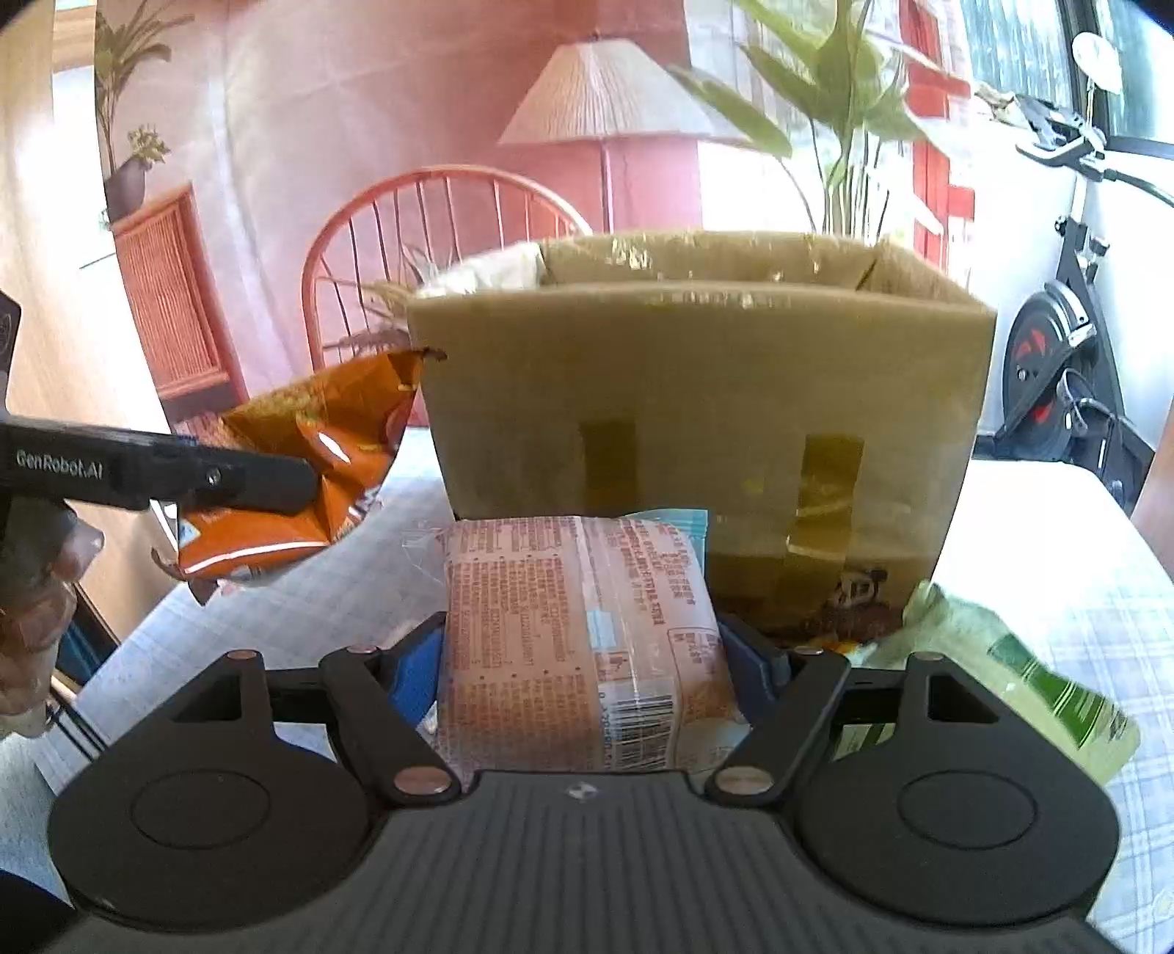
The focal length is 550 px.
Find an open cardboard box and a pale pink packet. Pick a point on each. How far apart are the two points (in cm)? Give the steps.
Open cardboard box: pixel (705, 410), depth ≈ 24.3 cm
Pale pink packet: pixel (580, 646), depth ≈ 11.6 cm
Offset across the image ≈ 8.9 cm
Depth offset = 24.3 - 11.6 = 12.7 cm
Distance = √(offset across the image² + depth offset²) = √(8.9² + 12.7²) = 15.5 cm
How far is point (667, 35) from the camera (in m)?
0.436
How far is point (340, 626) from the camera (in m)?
0.376
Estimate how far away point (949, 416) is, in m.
0.207
